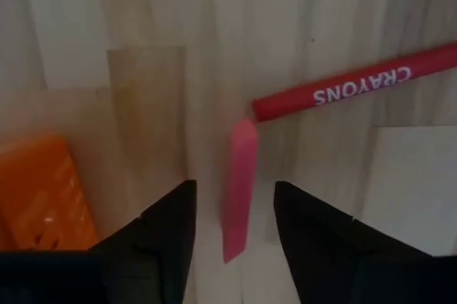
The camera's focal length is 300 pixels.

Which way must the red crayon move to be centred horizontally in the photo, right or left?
Left.
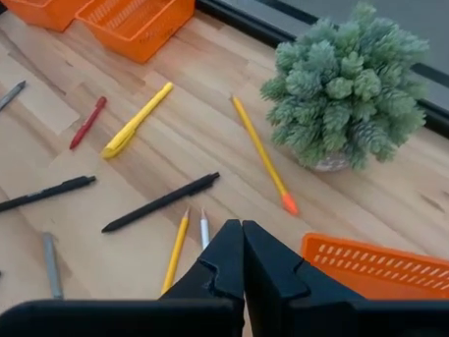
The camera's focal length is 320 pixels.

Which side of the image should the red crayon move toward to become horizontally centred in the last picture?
Right.
